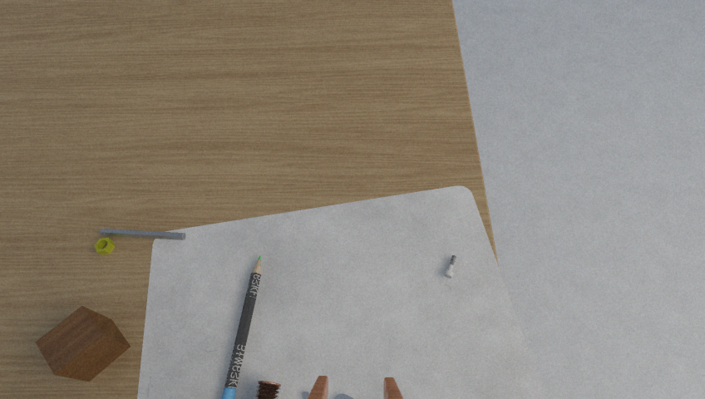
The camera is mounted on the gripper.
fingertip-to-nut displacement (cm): 23 left, 2 up, 23 forward
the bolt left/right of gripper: right
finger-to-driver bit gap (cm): 30
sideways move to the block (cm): 19 left
